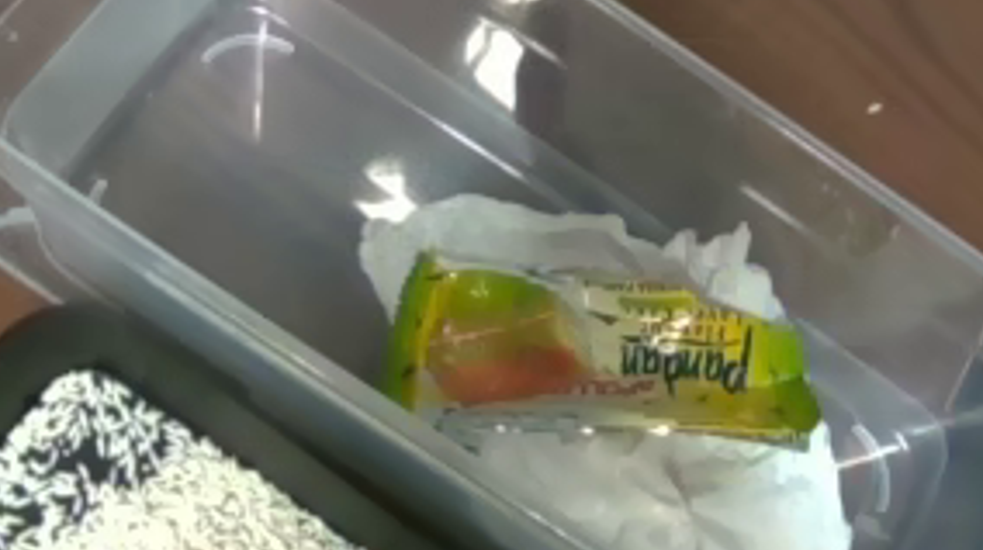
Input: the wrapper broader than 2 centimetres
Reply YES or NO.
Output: YES.
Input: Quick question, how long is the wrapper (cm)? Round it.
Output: 13
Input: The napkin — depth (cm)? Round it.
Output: 36
